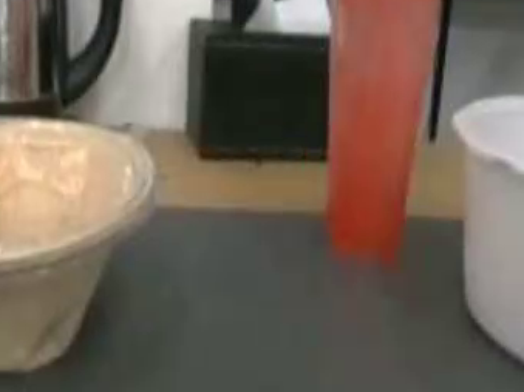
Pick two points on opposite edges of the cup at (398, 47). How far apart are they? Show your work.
True size ≈ 6.9 cm
Edge pixels: (331, 47), (435, 48)
Apparent size = √((435 − 331)² + (48 − 47)²) = 104 px
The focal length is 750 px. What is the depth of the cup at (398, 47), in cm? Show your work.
Distance from the camera = focal length × true size ÷ apparent size = 750 × 6.9 ÷ 104 = 49.8 cm
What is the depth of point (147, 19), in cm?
84.6
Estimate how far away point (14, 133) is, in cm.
50.2
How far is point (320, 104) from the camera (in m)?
0.767
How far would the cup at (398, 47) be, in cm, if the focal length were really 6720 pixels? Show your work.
Distance from the camera = focal length × true size ÷ apparent size = 6720 × 6.9 ÷ 104 = 445.8 cm
